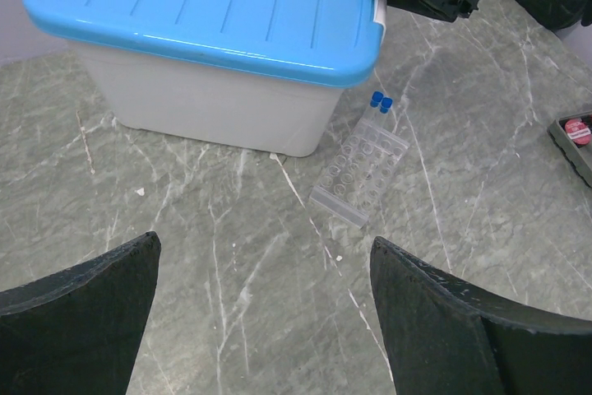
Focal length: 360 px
Question: Still short of the small blue cap seen at [388, 100] after the jaws advance 0.5 m straight ahead?
Answer: no

Question: Fingertips to the lid seen at [302, 40], what's the distance?
Answer: about 0.24 m

Question: For the small blue cap seen at [388, 100], what's the left/right correction for the gripper?
Answer: 0.14 m to the right

